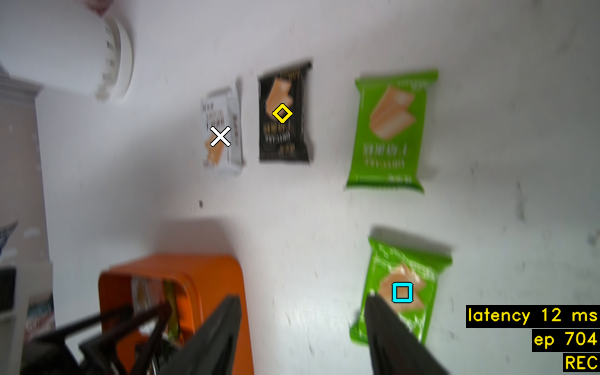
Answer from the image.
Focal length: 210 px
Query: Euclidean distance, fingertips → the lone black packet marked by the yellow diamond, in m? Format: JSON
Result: {"answer_m": 0.142}
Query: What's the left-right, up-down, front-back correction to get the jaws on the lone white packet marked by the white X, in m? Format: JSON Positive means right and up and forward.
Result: {"right_m": -0.084, "up_m": 0.033, "forward_m": 0.154}
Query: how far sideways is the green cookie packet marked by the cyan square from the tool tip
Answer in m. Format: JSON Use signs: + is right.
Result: {"right_m": 0.070}
